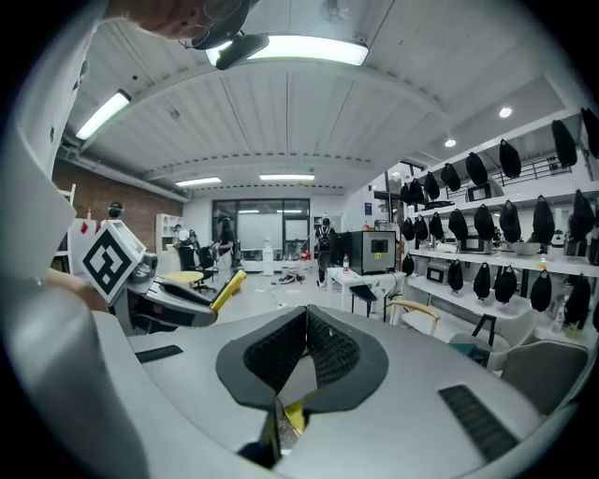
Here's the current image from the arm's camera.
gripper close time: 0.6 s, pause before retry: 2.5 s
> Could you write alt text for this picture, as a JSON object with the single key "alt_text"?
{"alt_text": "Fisheye view over a gripper's open jaws into a bright workshop-like room with tables, chairs, shelves and people in the background."}
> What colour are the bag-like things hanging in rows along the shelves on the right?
The things hanging along the shelves are black.
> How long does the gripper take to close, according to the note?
The gripper close time is 0.6 s.
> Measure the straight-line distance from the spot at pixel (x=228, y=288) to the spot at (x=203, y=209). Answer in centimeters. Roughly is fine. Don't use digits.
five hundred forty-six centimetres
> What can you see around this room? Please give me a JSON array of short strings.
["ceiling lights", "shelves", "hanging bag-like items", "chairs", "tables", "people", "windows", "brick wall", "black-and-white square marker", "gripper jaws"]
